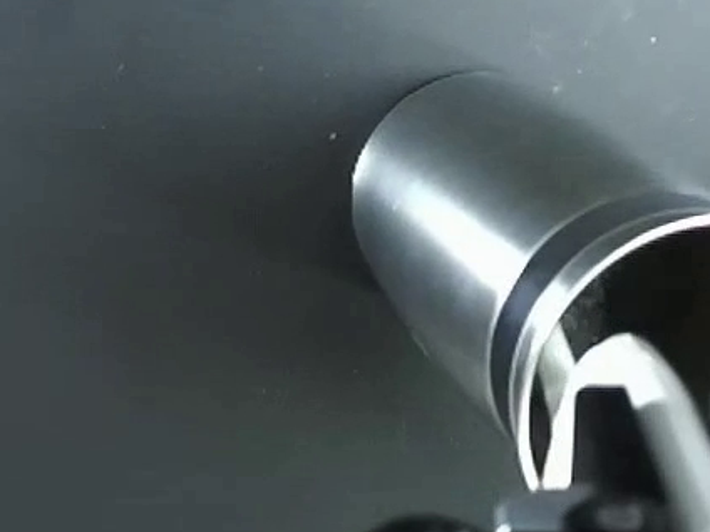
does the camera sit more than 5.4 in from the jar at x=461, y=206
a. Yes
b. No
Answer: a.
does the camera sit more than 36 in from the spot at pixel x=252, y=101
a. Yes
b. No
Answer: b.
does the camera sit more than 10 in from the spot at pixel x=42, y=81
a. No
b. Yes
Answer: b.
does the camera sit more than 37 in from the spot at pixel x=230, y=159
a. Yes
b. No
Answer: b.
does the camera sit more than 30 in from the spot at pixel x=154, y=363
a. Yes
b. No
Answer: b.
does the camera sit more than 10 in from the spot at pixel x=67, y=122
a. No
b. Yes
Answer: b.
